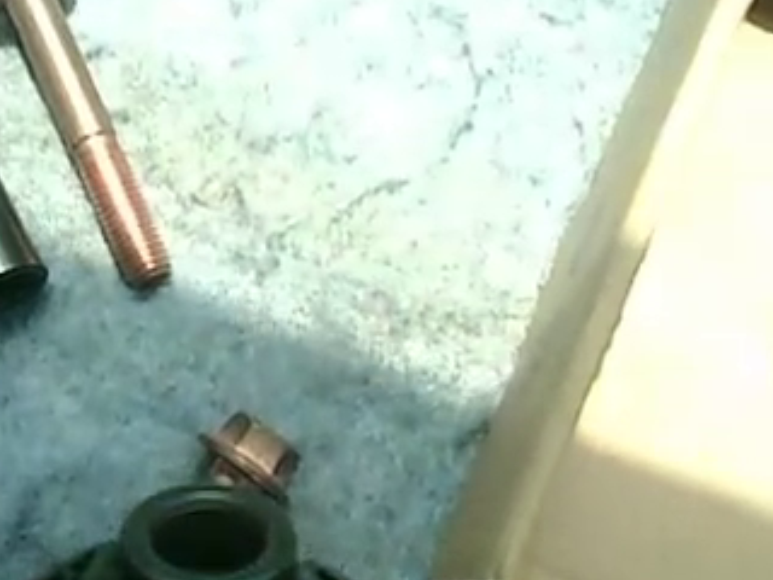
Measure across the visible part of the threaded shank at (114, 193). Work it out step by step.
Physical size ≈ 3.2 cm
Edge pixels: (90, 135), (153, 287)
Size in the image = √((153 - 90)² + (287 - 135)²) = 165 px
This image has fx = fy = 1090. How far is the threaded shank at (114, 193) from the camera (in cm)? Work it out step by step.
Distance = focal length × physical size / size in the image = 1090 × 3.2 / 165 = 21.1 cm
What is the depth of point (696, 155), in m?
0.22
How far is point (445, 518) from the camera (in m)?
0.20
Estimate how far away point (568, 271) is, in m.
0.19
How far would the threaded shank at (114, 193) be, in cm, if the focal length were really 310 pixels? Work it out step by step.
Distance = focal length × physical size / size in the image = 310 × 3.2 / 165 = 6.0 cm
